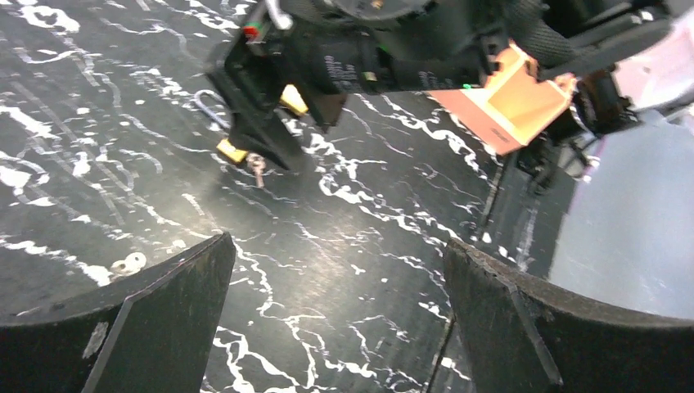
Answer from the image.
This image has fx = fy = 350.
* **pixel <23, 209> camera depth:** 12 in
* **pixel <664, 63> camera distance:** 14 in
* **farther from camera (pixel <608, 155> vs pixel <640, 105>):** pixel <608, 155>
* **estimated depth of pixel <664, 282>:** 23 in
